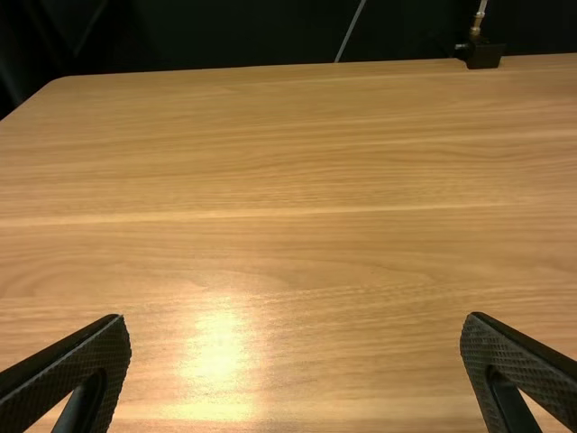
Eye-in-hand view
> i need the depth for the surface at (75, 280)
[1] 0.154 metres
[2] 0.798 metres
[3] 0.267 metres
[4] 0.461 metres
3
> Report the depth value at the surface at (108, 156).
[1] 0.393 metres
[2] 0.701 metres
1
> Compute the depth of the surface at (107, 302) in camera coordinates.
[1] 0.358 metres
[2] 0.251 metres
2
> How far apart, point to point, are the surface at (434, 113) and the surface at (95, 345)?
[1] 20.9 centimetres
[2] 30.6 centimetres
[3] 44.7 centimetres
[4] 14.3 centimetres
3
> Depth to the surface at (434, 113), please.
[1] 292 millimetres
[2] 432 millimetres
2
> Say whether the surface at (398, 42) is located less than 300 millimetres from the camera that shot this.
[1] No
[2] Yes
1
